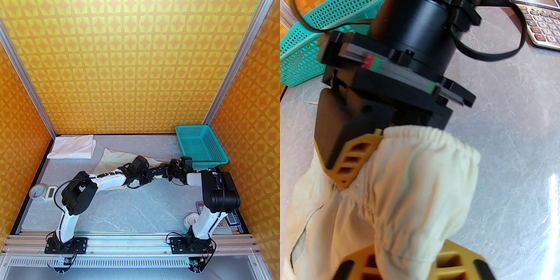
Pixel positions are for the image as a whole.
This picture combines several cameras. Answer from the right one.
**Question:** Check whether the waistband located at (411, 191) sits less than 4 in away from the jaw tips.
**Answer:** Yes

